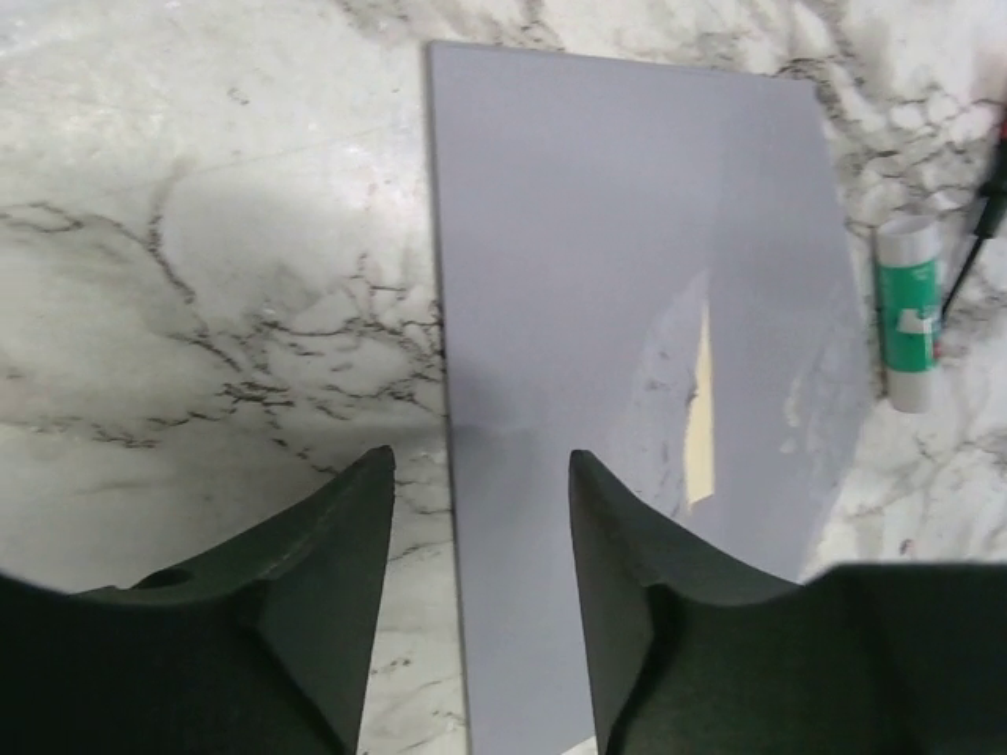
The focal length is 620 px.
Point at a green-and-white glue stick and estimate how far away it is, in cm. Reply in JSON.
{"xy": [907, 239], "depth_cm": 22.6}
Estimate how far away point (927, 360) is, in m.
0.247
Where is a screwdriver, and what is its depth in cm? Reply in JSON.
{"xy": [984, 220], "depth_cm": 26.7}
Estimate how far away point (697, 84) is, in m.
0.176
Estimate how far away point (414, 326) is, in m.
0.150
